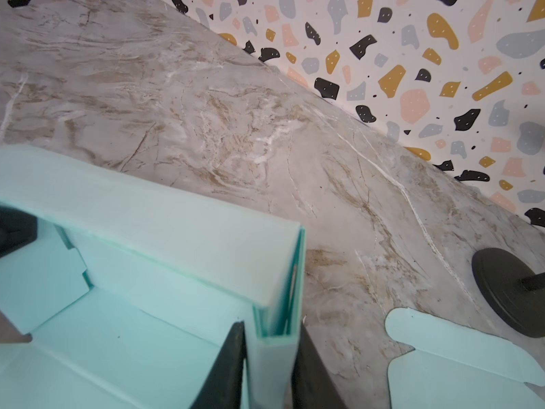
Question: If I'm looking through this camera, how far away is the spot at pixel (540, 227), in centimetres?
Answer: 46.9 centimetres

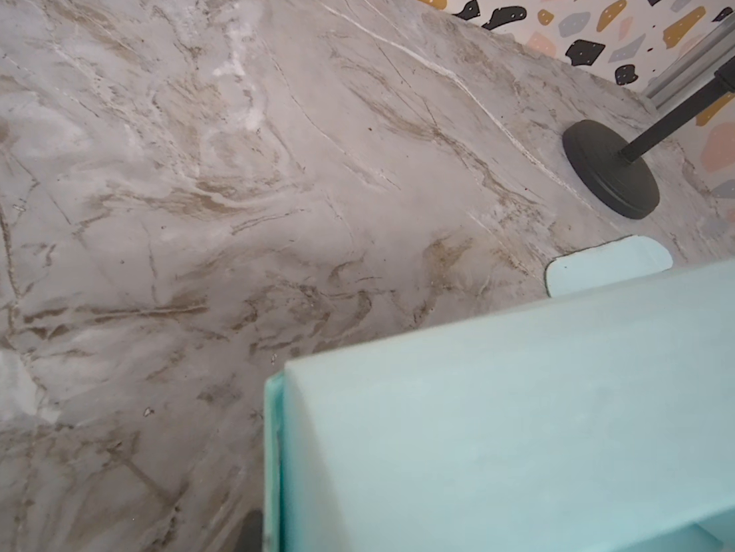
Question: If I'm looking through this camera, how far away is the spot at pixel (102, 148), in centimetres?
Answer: 21.8 centimetres

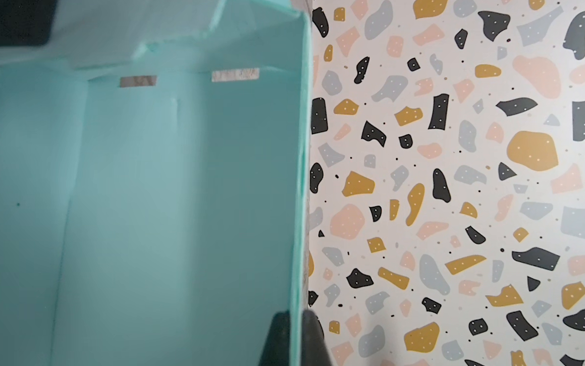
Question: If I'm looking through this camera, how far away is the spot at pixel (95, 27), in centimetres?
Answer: 7.4 centimetres

